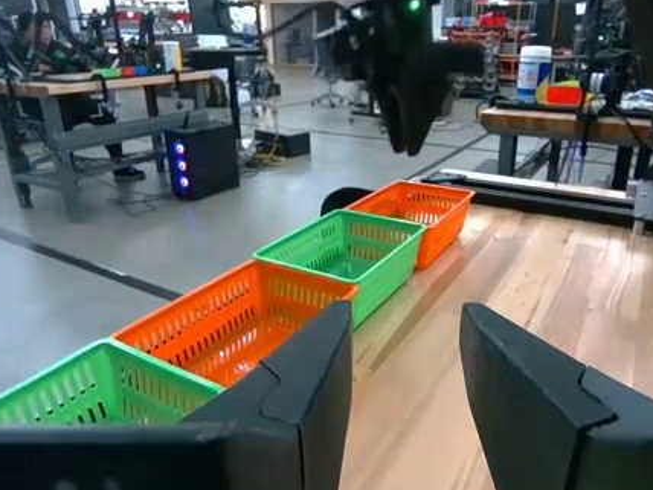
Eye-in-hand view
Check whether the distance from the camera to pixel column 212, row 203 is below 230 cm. No.
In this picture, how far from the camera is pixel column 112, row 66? About 331 cm.
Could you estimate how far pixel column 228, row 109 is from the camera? About 424 cm.
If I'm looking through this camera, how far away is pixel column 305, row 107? About 612 cm.
